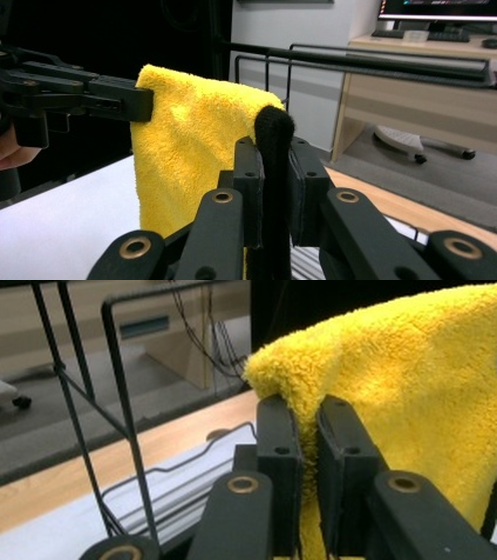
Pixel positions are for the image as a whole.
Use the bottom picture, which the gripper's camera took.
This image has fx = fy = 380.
depth from camera for the spot at (471, 427)
Answer in millimeters. No need to be exact.
Answer: 160mm
depth from camera for the spot at (16, 421)
Answer in millimeters. No need to be exact.
Answer: 1596mm
depth from camera for the spot at (428, 360)
Answer in millimeters. No need to be exact.
Answer: 133mm
